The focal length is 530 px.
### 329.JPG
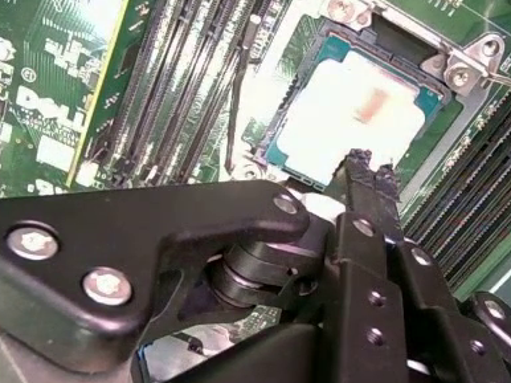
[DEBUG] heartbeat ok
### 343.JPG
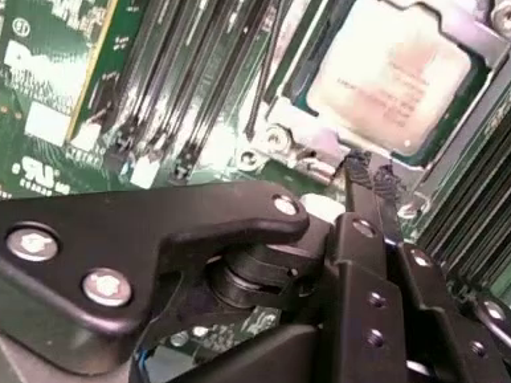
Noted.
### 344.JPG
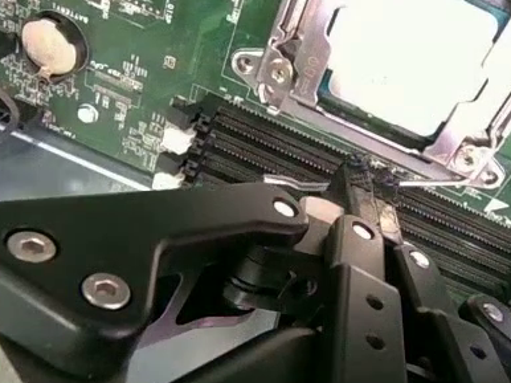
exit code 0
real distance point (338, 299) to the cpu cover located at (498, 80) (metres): 0.104
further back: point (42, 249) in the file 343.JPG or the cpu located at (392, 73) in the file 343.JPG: cpu located at (392, 73) in the file 343.JPG
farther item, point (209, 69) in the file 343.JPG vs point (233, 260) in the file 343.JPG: point (209, 69) in the file 343.JPG
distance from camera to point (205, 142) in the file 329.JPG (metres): 0.204
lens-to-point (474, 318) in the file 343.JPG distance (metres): 0.109
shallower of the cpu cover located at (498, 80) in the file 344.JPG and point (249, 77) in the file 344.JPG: cpu cover located at (498, 80) in the file 344.JPG
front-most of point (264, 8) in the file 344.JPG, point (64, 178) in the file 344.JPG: point (264, 8) in the file 344.JPG
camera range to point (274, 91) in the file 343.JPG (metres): 0.178
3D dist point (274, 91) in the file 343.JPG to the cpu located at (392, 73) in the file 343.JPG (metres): 0.039
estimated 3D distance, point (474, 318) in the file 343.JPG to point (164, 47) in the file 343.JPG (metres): 0.124
